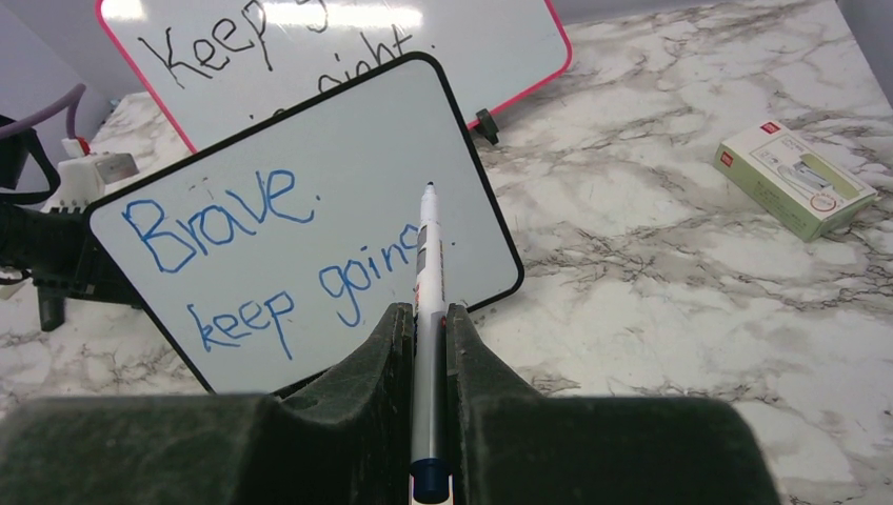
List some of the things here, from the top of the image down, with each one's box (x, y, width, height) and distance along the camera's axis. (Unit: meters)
1. whiteboard with pink frame: [96, 0, 476, 152], 0.471 m
2. whiteboard with black frame: [87, 54, 436, 338], 0.365 m
3. green and white box: [714, 121, 163, 120], 0.368 m

